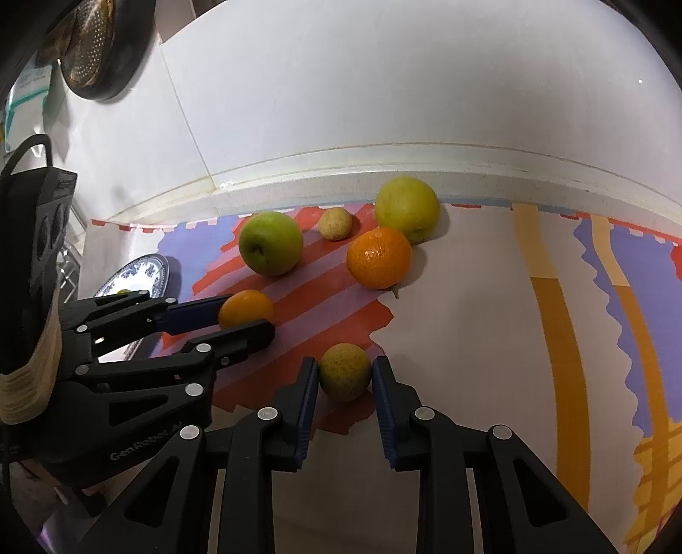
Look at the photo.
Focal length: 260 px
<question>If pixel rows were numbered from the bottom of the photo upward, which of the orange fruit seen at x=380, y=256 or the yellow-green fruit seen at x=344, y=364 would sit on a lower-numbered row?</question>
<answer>the yellow-green fruit</answer>
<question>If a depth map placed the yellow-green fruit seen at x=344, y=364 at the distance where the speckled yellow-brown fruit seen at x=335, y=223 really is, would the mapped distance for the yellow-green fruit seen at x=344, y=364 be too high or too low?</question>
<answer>too high</answer>
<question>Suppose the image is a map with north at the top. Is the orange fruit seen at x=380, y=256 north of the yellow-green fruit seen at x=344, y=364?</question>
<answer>yes</answer>
